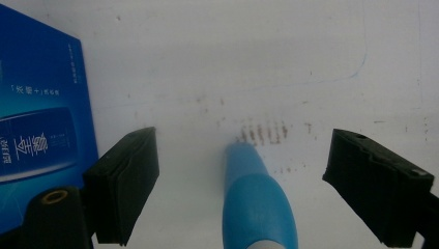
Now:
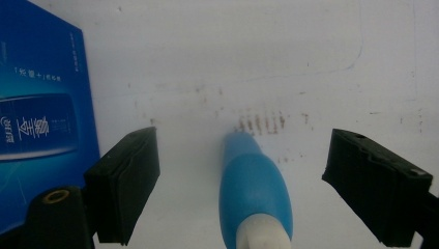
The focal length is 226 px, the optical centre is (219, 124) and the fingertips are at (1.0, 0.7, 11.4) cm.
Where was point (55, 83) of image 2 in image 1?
[53, 97]
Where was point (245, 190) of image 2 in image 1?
[249, 215]
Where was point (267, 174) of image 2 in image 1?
[272, 198]
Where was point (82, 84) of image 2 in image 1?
[81, 96]
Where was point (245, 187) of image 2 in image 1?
[249, 212]
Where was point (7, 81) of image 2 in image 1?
[4, 100]
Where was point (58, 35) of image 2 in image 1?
[56, 48]
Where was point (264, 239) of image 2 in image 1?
out of view
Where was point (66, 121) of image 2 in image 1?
[65, 136]
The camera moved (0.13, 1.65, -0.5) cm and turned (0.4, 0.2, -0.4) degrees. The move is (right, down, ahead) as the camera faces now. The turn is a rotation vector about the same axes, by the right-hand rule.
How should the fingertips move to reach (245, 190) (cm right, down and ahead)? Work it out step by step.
Match in image 1: (249, 215)
Lens distortion: small
Corrected for the turn = (249, 215) rotated by (-0.4, -0.2, 0.4) degrees = (248, 217)
Parallax in y = 217 - 190 = 27 px
Pixels from centre = 217 - 124 = 93 px
Depth = (focal length * move down - pixels from centre * move ahead) / parallax = (226 * 1.65 - 93 * (-0.5)) / 27 = (372.9 - (-46.5)) / 27 = 419.4 / 27 = 15.5 cm
Right of the camera = (x - centre x) * depth / focal length = (245 - 219) * 15.5 / 226 = 1.8 cm
Down from the camera = (y - centre y) * depth / focal length = (190 - 124) * 15.5 / 226 = 4.5 cm
From the fingertips = (right, down, depth) - fingertips = (1.8, 4.5, 15.5) - (1.0, 0.7, 11.4) = (0.8, 3.8, 4.1) cm
Between the fingers? no
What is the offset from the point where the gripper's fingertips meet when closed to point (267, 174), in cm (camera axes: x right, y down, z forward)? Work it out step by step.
Match in image 1: (272, 198)
Lens distortion: small
Corrected for the turn = (272, 198) rotated by (-0.4, -0.2, 0.4) degrees = (271, 200)
Parallax in y = 200 - 174 = 26 px
Pixels from centre = 200 - 124 = 76 px
Depth = (focal length * move down - pixels from centre * move ahead) / parallax = (226 * 1.65 - 76 * (-0.5)) / 26 = (372.9 - (-38)) / 26 = 410.9 / 26 = 15.8 cm
Right of the camera = (x - centre x) * depth / focal length = (267 - 219) * 15.8 / 226 = 3.4 cm
Down from the camera = (y - centre y) * depth / focal length = (174 - 124) * 15.8 / 226 = 3.5 cm
From the fingertips = (right, down, depth) - fingertips = (3.4, 3.5, 15.8) - (1.0, 0.7, 11.4) = (2.4, 2.8, 4.4) cm
Between the fingers? no
